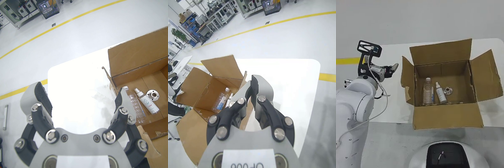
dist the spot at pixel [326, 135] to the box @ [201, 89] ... 114.9 centimetres
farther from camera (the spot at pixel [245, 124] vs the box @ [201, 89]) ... the box @ [201, 89]
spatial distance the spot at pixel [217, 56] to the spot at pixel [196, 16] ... 417.0 centimetres
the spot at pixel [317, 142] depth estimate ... 67.6 centimetres
